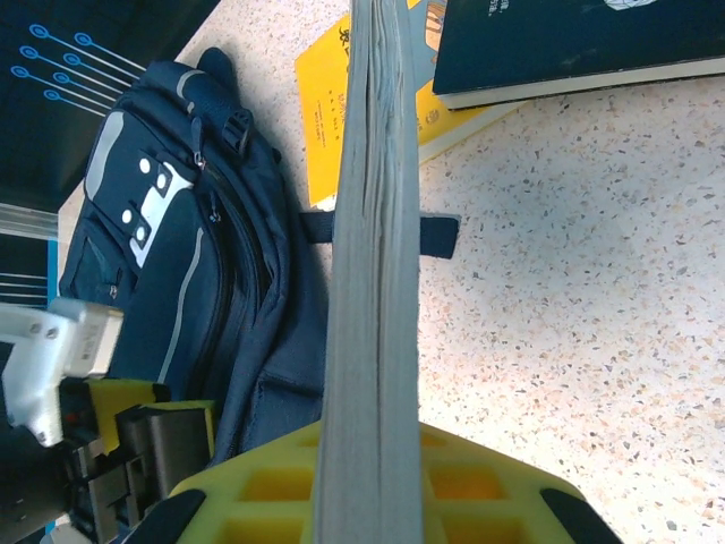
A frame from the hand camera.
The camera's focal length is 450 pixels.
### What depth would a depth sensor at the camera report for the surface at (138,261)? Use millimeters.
Approx. 439 mm.

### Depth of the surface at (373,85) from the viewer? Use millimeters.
Approx. 78 mm.

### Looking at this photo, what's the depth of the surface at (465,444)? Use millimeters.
Approx. 77 mm.

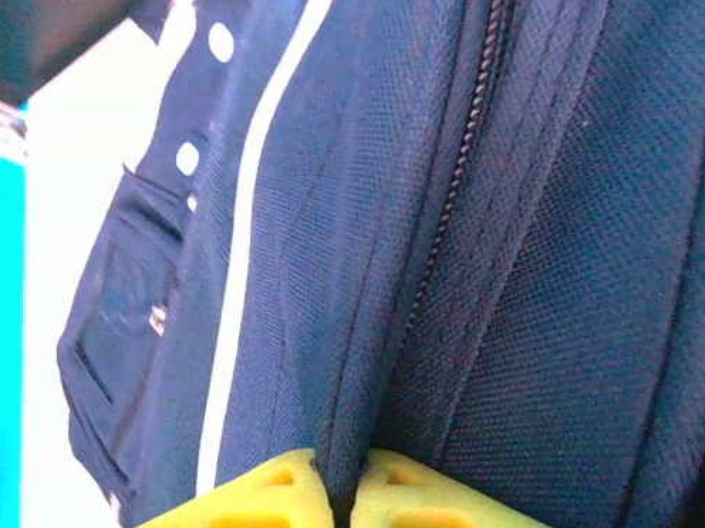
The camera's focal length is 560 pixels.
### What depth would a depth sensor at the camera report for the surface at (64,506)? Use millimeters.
Approx. 406 mm.

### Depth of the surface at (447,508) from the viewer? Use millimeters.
Approx. 70 mm.

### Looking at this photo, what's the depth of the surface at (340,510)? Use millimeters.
Approx. 70 mm.

